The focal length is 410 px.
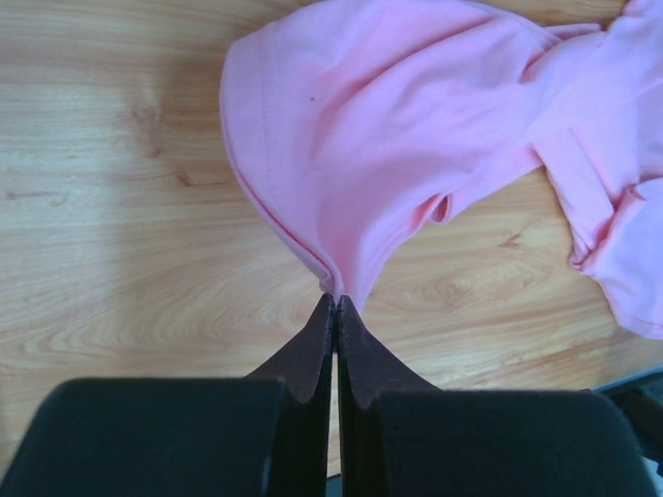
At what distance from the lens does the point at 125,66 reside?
18.8 cm

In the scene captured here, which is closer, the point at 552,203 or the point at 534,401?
the point at 534,401

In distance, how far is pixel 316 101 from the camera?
0.220 metres

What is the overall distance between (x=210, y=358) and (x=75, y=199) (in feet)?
0.402

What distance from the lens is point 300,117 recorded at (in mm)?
216

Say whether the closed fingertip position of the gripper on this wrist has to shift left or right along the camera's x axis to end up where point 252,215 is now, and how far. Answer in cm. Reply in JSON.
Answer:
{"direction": "left", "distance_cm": 5.0}

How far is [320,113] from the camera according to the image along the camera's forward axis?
0.732 feet

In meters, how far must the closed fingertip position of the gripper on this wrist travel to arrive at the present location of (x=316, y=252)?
0.028

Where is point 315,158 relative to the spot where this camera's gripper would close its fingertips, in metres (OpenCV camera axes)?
(-0.012, -0.072, 0.074)

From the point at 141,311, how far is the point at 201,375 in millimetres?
60

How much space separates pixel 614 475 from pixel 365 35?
236 millimetres

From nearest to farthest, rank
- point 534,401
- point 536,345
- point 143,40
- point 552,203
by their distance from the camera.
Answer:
1. point 534,401
2. point 143,40
3. point 552,203
4. point 536,345

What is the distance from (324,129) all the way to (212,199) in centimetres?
7.3

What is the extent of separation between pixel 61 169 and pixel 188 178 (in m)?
0.057

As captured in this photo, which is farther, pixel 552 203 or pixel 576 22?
pixel 552 203

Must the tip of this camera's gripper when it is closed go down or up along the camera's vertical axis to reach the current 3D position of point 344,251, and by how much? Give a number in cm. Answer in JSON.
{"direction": "up", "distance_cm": 2.1}

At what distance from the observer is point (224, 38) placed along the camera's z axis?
0.201m

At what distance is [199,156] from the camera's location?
21.4 cm

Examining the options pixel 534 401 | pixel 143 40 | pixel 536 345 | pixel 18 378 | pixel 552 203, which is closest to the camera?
pixel 534 401

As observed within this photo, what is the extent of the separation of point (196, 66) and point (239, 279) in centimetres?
12.0

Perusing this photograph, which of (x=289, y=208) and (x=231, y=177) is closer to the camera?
(x=289, y=208)

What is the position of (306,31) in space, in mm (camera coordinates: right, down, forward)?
(-17, -113, 205)

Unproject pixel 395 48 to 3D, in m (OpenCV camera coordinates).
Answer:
(0.033, -0.118, 0.233)

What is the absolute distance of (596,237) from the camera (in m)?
0.362

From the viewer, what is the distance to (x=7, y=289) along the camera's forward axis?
0.650ft

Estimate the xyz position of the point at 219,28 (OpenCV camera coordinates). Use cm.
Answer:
(-5.9, -11.0, 19.8)

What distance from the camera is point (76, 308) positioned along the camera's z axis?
21.4cm
